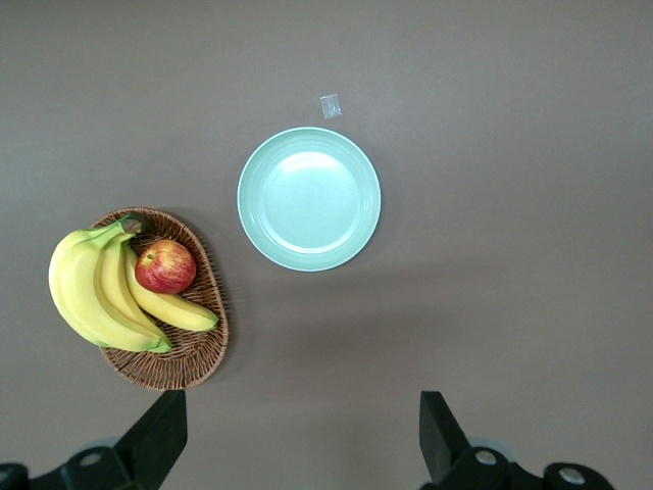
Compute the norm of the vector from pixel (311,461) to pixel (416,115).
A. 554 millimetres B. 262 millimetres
A

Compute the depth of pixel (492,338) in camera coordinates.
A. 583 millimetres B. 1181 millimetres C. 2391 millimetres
A

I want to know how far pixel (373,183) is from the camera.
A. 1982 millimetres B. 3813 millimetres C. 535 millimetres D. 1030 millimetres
C

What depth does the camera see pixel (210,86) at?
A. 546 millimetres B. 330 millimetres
A

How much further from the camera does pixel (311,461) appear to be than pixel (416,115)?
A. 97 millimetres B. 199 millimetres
A

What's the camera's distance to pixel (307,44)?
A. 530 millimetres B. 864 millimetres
A

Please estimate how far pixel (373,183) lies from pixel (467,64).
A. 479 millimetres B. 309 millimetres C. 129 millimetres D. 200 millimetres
D

